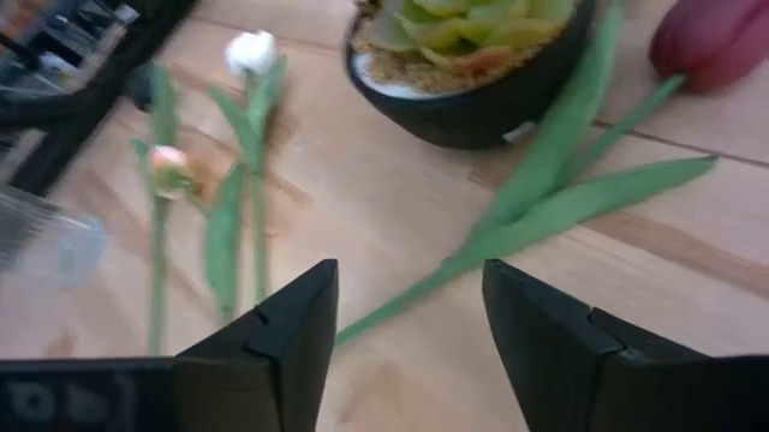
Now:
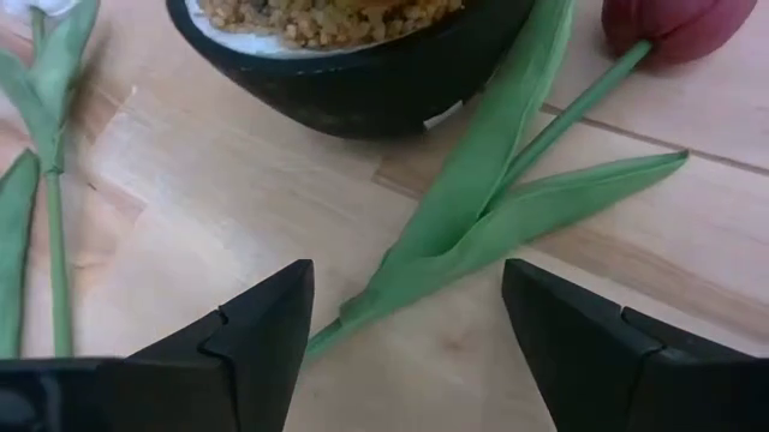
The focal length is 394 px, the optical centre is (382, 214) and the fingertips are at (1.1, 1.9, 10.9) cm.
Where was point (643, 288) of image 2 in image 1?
[672, 258]
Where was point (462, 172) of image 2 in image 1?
[526, 170]
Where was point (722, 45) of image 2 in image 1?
[748, 73]
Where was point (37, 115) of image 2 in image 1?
[248, 137]
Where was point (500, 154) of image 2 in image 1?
[554, 160]
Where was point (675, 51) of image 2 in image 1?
[711, 78]
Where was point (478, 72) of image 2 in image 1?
[539, 101]
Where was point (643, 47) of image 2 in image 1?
[678, 78]
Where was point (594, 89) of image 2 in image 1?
[639, 109]
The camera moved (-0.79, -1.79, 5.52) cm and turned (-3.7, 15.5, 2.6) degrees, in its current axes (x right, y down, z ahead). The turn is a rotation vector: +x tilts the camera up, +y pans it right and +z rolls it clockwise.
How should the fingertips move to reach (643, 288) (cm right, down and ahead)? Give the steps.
In image 1: (672, 258)
Lens distortion: small
Corrected for the turn = (672, 258) rotated by (3.7, -15.5, -2.6) degrees = (532, 219)
Disparity in x = 532 - 643 = -111 px
Pixels from centre = 532 - 382 = 150 px
Depth = (focal length * move right - pixels from centre * move ahead) / disparity = (394 * (-0.79) - 150 * 5.52) / (-111) = (-311.26 - 828) / (-111) = -1139.26 / (-111) = 10.3 cm
Right of the camera = (x - centre x) * depth / focal length = (643 - 382) * 10.3 / 394 = 6.8 cm
Down from the camera = (y - centre y) * depth / focal length = (288 - 214) * 10.3 / 394 = 1.9 cm
From the fingertips = (right, down, depth) - fingertips = (6.8, 1.9, 10.3) - (1.1, 1.9, 10.9) = (5.7, 0.0, -0.6) cm
Between the fingers? no
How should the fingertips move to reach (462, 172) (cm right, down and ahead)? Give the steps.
In image 1: (526, 170)
Lens distortion: small
Corrected for the turn = (526, 170) rotated by (3.7, -15.5, -2.6) degrees = (412, 143)
Disparity in x = 412 - 462 = -50 px
Pixels from centre = 412 - 382 = 30 px
Depth = (focal length * move right - pixels from centre * move ahead) / disparity = (394 * (-0.79) - 30 * 5.52) / (-50) = (-311.26 - 165.6) / (-50) = -476.86 / (-50) = 9.5 cm
Right of the camera = (x - centre x) * depth / focal length = (462 - 382) * 9.5 / 394 = 1.9 cm
Down from the camera = (y - centre y) * depth / focal length = (172 - 214) * 9.5 / 394 = -1.0 cm
From the fingertips = (right, down, depth) - fingertips = (1.9, -1.0, 9.5) - (1.1, 1.9, 10.9) = (0.8, -2.9, -1.4) cm
Between the fingers? no
